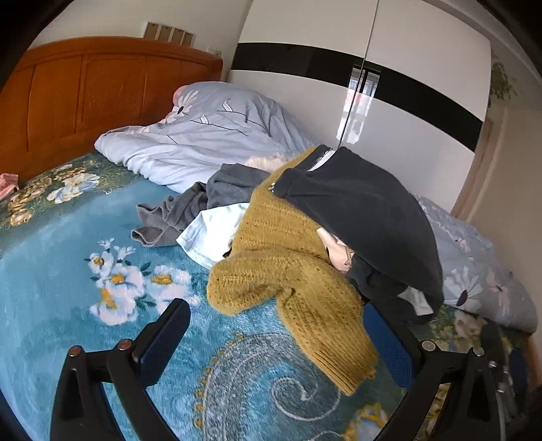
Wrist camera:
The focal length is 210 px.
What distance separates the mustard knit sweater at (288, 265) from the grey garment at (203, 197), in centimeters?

Roughly 18.7 centimeters.

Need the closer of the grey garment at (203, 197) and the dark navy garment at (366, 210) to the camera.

The dark navy garment is nearer the lens.

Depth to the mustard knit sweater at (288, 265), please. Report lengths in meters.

0.232 meters.

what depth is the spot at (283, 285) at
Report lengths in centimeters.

Around 24.0 centimeters.

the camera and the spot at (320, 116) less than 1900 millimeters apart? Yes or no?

Yes.

